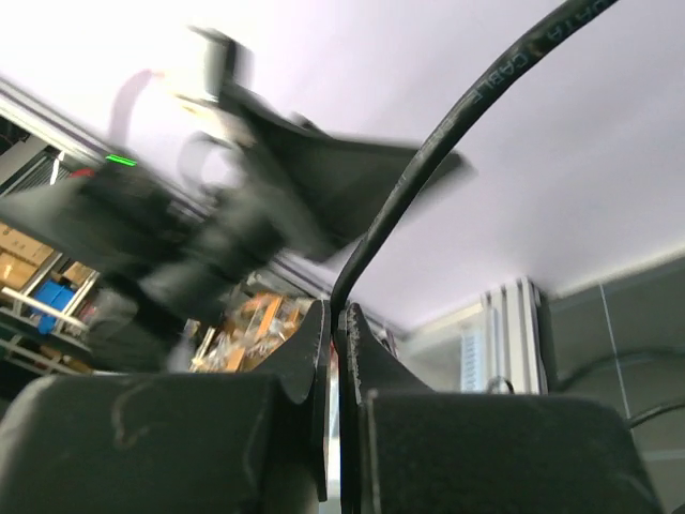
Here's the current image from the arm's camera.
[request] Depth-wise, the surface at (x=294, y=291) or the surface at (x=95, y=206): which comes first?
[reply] surface at (x=95, y=206)
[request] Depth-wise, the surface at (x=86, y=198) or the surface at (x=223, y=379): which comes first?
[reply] surface at (x=223, y=379)
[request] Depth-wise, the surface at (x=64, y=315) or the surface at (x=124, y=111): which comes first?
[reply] surface at (x=124, y=111)
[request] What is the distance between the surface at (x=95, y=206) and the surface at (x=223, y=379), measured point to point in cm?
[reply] 24.5
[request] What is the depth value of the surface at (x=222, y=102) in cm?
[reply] 20.7
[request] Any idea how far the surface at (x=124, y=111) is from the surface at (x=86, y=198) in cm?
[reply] 46.7
